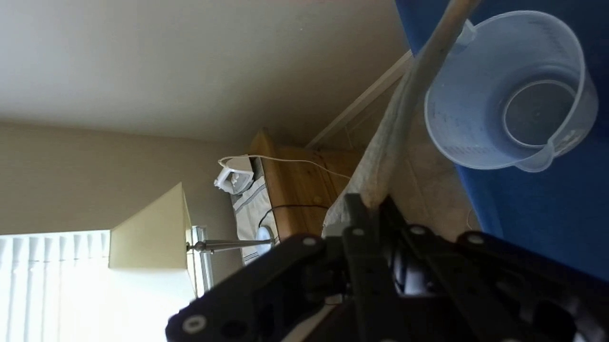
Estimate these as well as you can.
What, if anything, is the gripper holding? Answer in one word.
Utensil
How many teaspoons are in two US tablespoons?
There are six teaspoons in two US tablespoons.
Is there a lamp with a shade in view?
Yes, there is.
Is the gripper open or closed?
The gripper is closed around something.
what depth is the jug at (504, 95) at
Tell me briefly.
The jug at (504, 95) has a depth from the camera of 407 mm.
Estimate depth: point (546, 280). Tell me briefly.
The depth of point (546, 280) is 100 mm.
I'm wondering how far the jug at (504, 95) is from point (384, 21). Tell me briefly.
Going straight from point (384, 21) to the jug at (504, 95) covers 1028 mm.
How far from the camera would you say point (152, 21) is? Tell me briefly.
In this image, the depth of point (152, 21) is roughly 1085 mm.
